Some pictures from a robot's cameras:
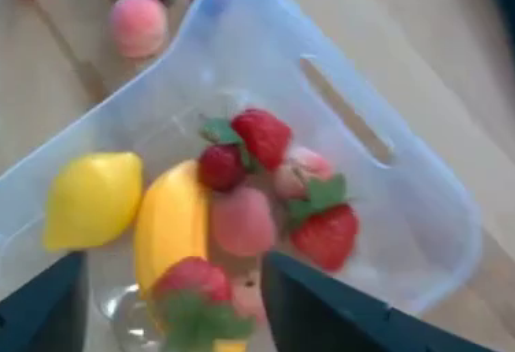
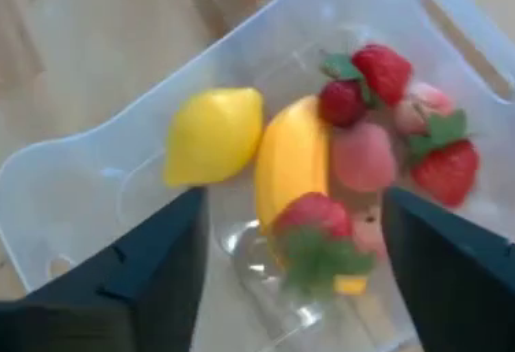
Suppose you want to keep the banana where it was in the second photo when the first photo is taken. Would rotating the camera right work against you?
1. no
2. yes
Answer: 2. yes
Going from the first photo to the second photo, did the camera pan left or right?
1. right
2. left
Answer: 2. left
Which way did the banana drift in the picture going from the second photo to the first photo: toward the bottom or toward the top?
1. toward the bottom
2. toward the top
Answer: 1. toward the bottom
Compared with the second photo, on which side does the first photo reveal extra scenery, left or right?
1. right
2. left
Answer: 1. right
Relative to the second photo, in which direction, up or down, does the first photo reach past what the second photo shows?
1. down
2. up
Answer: 2. up
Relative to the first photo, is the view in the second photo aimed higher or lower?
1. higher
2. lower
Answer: 2. lower
